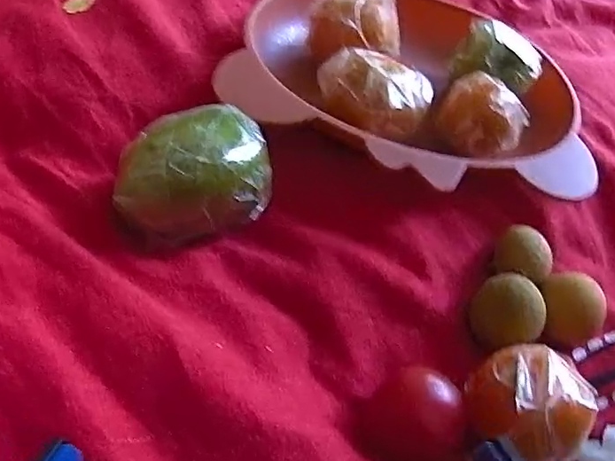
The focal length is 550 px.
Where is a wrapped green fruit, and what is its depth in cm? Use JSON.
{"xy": [194, 177], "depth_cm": 16.3}
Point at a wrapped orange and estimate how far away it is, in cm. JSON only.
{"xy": [532, 403], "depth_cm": 13.5}
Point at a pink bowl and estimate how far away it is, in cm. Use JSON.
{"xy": [276, 47], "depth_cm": 21.9}
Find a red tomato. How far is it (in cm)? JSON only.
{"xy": [414, 417], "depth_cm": 14.5}
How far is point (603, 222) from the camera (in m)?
0.20
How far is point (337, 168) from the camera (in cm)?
19.9
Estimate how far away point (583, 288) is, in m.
0.17
